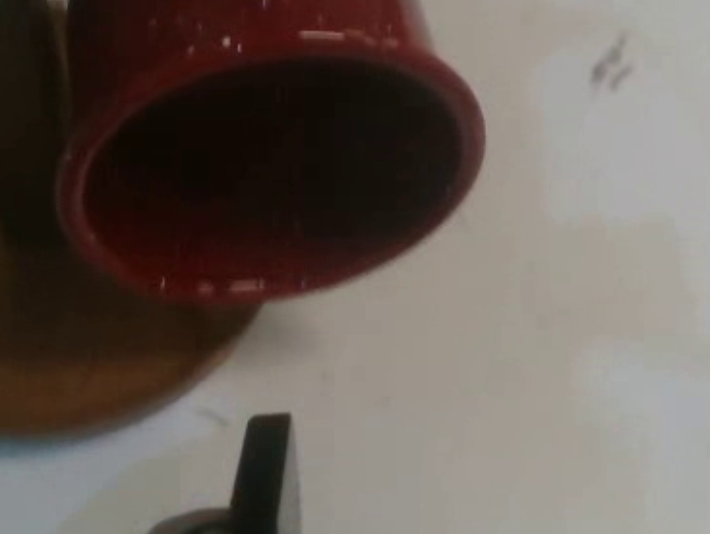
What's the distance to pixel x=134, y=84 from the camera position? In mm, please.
238
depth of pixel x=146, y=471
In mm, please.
339
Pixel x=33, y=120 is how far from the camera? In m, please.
0.305
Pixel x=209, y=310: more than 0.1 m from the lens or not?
Yes.
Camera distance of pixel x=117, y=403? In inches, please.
13.2
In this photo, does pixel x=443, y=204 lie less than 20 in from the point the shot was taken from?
Yes.
